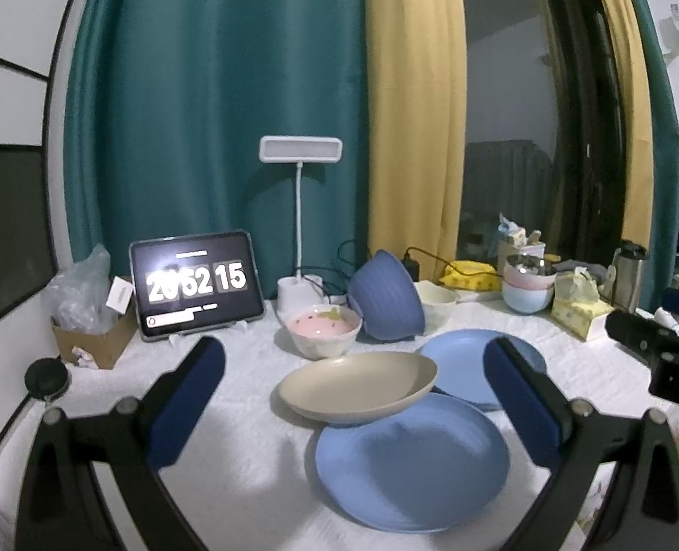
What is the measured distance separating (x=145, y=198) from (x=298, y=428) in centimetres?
52.7

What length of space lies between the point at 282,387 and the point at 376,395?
11.6 cm

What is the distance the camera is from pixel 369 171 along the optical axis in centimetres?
65.8

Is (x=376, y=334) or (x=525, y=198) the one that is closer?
(x=376, y=334)

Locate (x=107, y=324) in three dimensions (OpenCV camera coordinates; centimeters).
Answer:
(-36.4, 8.3, 38.8)

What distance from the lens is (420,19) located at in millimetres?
467

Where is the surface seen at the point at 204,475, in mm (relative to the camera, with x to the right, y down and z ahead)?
(-139, 208, 252)

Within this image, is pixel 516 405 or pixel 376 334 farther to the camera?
pixel 376 334

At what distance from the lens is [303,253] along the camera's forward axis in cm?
64.9

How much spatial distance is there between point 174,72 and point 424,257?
2.298 ft

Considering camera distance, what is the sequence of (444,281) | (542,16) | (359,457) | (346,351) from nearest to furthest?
1. (359,457)
2. (346,351)
3. (444,281)
4. (542,16)

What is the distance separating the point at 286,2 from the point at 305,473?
30.98 inches

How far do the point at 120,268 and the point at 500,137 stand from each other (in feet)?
4.433

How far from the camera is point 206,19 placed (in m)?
0.449

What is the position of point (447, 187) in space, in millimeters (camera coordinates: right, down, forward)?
(245, -197, 658)

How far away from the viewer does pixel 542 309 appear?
1.900 ft

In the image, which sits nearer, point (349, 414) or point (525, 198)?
point (349, 414)

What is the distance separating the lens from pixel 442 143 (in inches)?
23.53

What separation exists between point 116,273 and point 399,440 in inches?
25.61

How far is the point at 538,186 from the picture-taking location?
1182 mm

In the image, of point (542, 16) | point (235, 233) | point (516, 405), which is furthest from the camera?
point (542, 16)

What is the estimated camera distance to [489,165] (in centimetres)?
108.3

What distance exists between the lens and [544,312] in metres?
0.569
